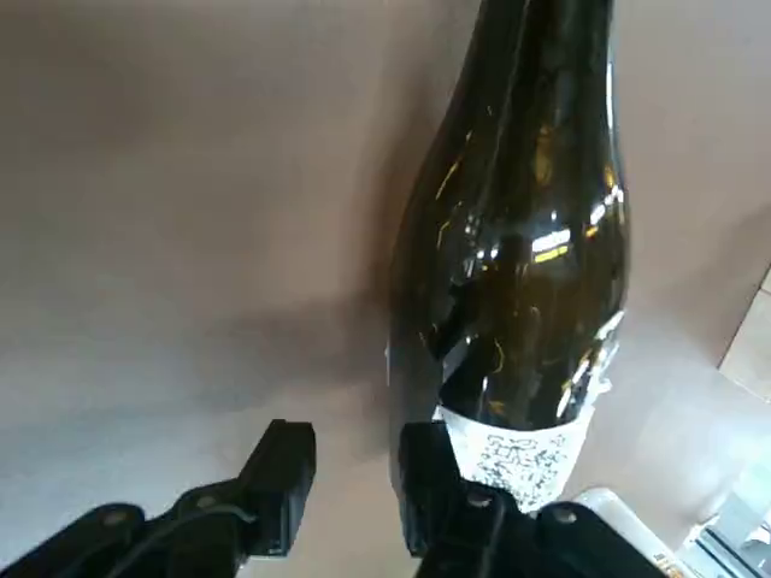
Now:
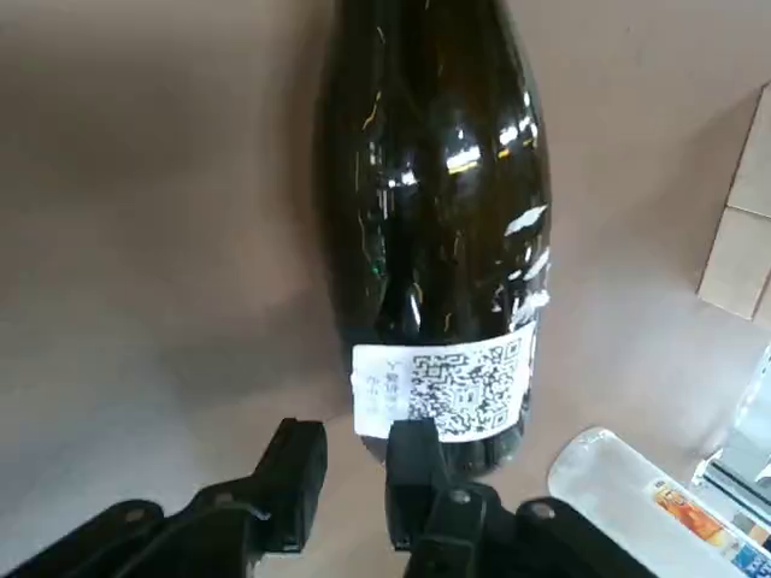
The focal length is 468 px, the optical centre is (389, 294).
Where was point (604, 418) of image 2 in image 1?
[610, 479]
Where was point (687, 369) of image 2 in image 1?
[696, 437]
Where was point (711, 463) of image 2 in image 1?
[705, 528]
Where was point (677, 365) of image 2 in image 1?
[688, 433]
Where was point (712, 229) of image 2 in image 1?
[742, 309]
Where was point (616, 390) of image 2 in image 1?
[627, 452]
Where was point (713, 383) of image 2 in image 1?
[719, 453]
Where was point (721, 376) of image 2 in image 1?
[727, 447]
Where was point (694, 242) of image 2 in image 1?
[724, 320]
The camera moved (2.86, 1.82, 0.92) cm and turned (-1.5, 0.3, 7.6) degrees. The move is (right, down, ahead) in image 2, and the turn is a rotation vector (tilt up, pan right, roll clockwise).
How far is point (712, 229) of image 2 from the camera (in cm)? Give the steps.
In image 1: (742, 309)
Lens distortion: small
Corrected for the turn = (742, 309) rotated by (1.5, -0.3, -7.6) degrees = (737, 250)
Shift in x = 737 - 712 = 25 px
Pixels from centre = 737 - 389 = 348 px
Depth = (focal length * move right - pixels from centre * move ahead) / shift = (468 * 2.86 - 348 * 0.92) / 25 = (1338.48 - 320.16) / 25 = 1018.32 / 25 = 40.7 cm
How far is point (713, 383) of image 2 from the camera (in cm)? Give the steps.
In image 1: (719, 453)
Lens distortion: small
Corrected for the turn = (719, 453) rotated by (1.5, -0.3, -7.6) degrees = (730, 395)
Shift in x = 730 - 713 = 17 px
Pixels from centre = 730 - 389 = 341 px
Depth = (focal length * move right - pixels from centre * move ahead) / shift = (468 * 2.86 - 341 * 0.92) / 17 = (1338.48 - 313.72) / 17 = 1024.76 / 17 = 60.3 cm
